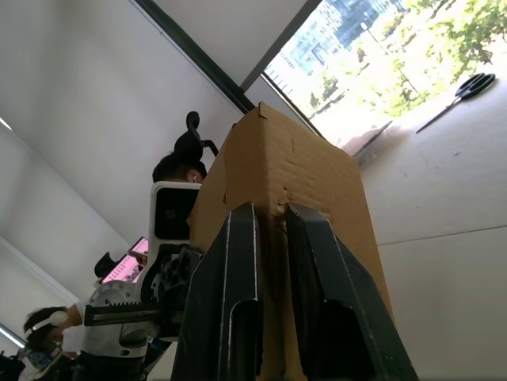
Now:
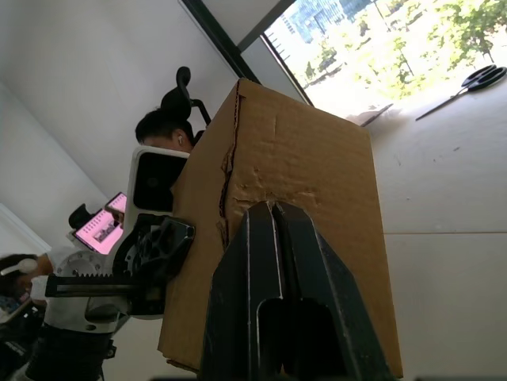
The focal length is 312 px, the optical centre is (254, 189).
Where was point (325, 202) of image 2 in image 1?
moved
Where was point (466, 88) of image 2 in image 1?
[459, 97]
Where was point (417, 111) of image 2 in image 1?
[417, 124]
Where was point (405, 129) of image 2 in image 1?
[407, 143]
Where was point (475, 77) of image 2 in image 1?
[467, 86]
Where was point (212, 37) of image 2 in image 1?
[216, 82]
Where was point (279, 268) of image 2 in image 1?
on the gripper
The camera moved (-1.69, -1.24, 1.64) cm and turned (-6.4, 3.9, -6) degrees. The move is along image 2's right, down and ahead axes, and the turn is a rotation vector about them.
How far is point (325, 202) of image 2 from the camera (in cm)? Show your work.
In image 1: it moved, so can't triangulate
Depth ≈ 11.5 cm
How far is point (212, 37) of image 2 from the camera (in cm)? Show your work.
In image 1: (216, 82)
Lens distortion: small
Corrected for the turn = (216, 82) rotated by (6.4, -3.9, 6) degrees = (206, 35)
Shift in x = 206 − 212 = -6 px, too small to triangulate
Depth ≈ 81.7 cm
